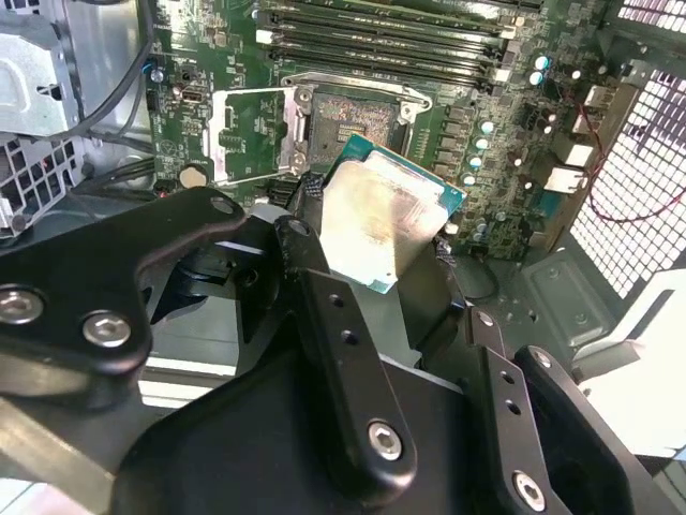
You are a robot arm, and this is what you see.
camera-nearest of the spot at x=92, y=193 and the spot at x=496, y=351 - The spot at x=496, y=351
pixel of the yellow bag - No yellow bag visible
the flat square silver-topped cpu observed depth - 14.5cm
